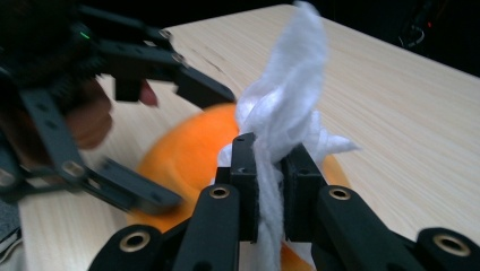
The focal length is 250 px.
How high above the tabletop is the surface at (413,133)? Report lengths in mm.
0 millimetres.

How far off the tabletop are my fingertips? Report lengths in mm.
109 millimetres.

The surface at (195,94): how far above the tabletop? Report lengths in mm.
94 millimetres.

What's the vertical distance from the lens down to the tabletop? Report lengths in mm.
191 millimetres.

